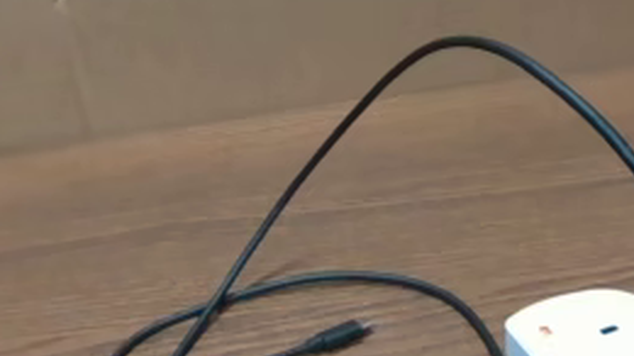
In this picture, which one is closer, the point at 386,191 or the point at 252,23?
the point at 386,191

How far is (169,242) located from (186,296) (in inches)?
2.36

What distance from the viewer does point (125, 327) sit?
16.16 inches

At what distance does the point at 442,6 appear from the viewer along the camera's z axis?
1.998ft

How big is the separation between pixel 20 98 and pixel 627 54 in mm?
485

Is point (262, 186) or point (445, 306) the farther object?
point (262, 186)

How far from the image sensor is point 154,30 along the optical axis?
0.61 meters

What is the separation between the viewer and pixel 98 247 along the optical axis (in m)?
0.49

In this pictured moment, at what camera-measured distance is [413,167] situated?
0.52m

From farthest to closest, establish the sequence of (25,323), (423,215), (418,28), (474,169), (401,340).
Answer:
1. (418,28)
2. (474,169)
3. (423,215)
4. (25,323)
5. (401,340)

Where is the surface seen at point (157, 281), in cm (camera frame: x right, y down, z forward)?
(-9.0, 5.8, 44.3)

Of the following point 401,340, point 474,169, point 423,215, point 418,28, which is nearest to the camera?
point 401,340

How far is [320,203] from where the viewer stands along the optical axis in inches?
19.53

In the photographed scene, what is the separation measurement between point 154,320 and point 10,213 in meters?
0.19

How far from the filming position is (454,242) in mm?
439

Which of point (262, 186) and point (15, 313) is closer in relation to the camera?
point (15, 313)

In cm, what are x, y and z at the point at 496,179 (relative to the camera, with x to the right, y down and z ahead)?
(11.0, 0.1, 49.5)

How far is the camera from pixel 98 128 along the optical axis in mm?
640

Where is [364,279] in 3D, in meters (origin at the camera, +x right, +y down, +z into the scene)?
(0.025, 0.053, 0.421)

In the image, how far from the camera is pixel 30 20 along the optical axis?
599 millimetres

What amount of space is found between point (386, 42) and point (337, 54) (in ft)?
0.13

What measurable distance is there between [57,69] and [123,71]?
52 millimetres

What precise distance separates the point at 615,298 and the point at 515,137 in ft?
0.69
